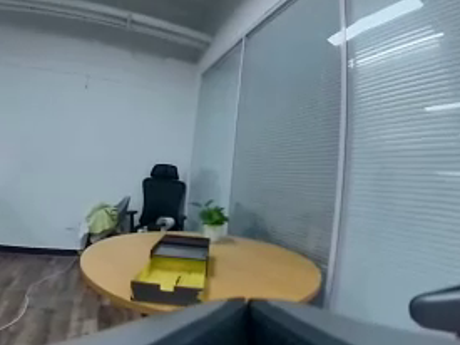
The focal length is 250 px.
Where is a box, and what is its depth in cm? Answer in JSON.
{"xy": [169, 268], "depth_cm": 83.4}
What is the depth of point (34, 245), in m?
2.386
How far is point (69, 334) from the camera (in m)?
1.247
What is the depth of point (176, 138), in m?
3.164
